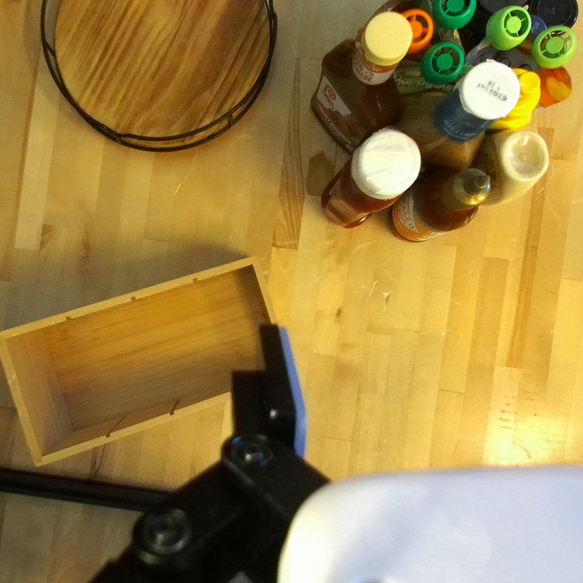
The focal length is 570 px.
camera to the slanted wooden box distance pls
Report lengths in metres.
roughly 0.614 metres

What would you say the width of the white cap at column 386, row 156 is (metres)?
roughly 0.058 metres

